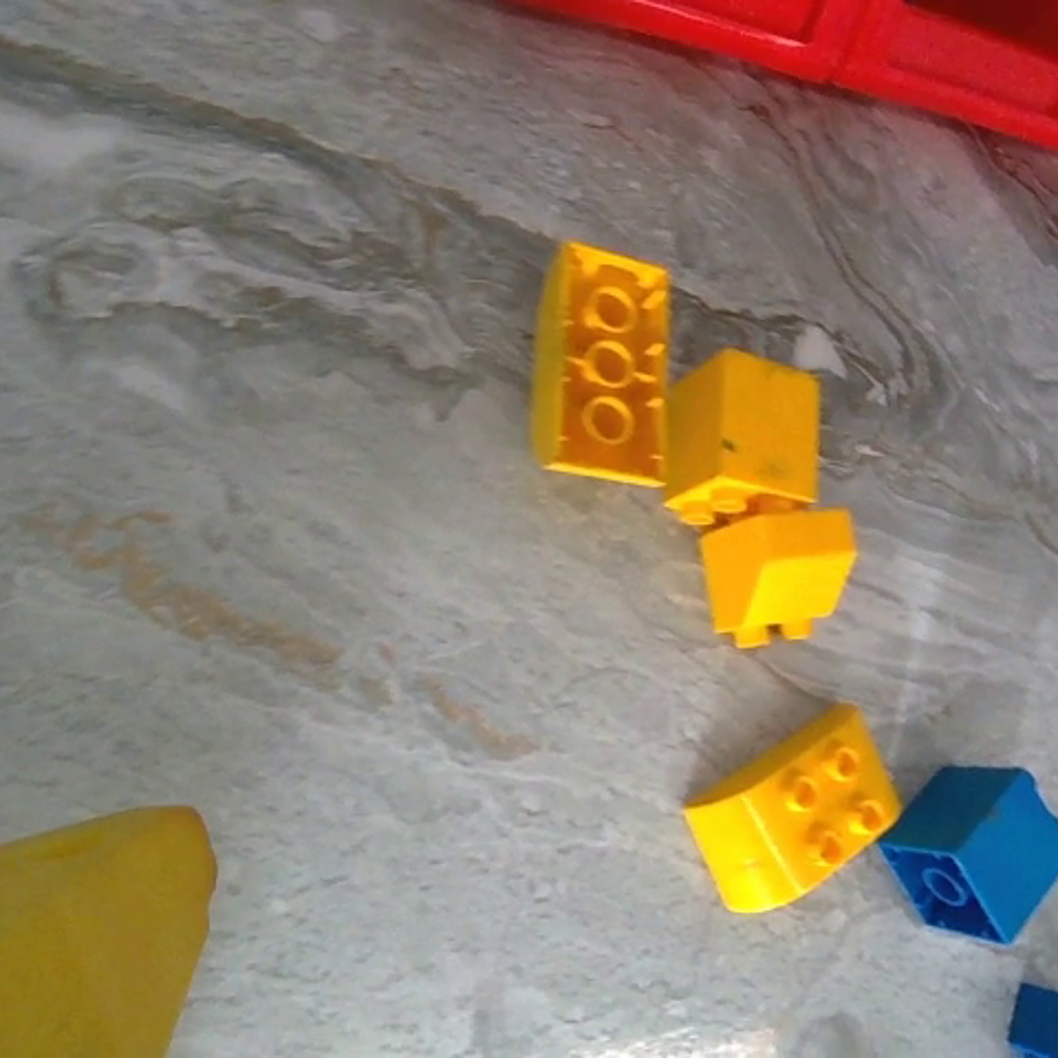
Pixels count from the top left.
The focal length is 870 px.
(1) What would you say the width of the orange lego seen at (x=814, y=803) is, in cm?
Solution: 3.5
(2) Along its longest axis, how long is the orange lego seen at (x=814, y=803), in cm?
Solution: 5.7
(3) What's the camera depth reading for the yellow brick seen at (x=743, y=417), in cm?
Solution: 23.4
